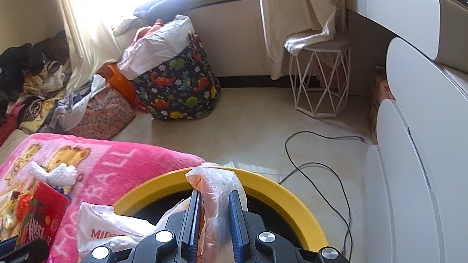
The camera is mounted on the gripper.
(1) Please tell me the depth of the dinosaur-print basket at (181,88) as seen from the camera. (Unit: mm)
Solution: Depth: 1144 millimeters.
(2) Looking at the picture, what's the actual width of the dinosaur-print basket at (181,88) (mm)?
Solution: My estimate is 502 millimeters.
